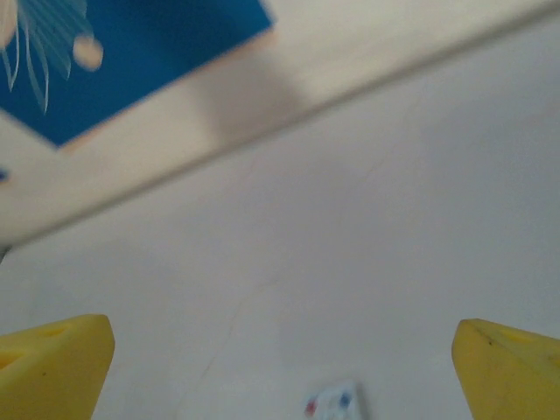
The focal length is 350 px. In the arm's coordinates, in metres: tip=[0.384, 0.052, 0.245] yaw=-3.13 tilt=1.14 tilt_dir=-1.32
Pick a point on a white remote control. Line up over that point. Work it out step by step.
White remote control: at (335, 402)
Going straight down, the gripper lands at: (420, 410)
Gap right in the picture ≈ -0.062 m
Gap up in the picture ≈ 0.007 m
Picture right, in the arm's axes = (cos(yaw), sin(yaw)) = (cos(-3.13), sin(-3.13)) = (-1.000, -0.012)
Picture up, in the arm's axes = (-sin(yaw), cos(yaw)) = (0.012, -1.000)
Move = gap right · picture right + gap up · picture up = -0.062 · (-1.000, -0.012) + 0.007 · (0.012, -1.000) = (0.062, -0.006) m
Target = tip + move = (0.384, 0.052) + (0.062, -0.006) = (0.446, 0.046) m
Length of the move = √(0.062² + (-0.006)²) = 0.062 m
Lined up before moving (within 0.02 m)? 0.062 ≥ 0.02, so no
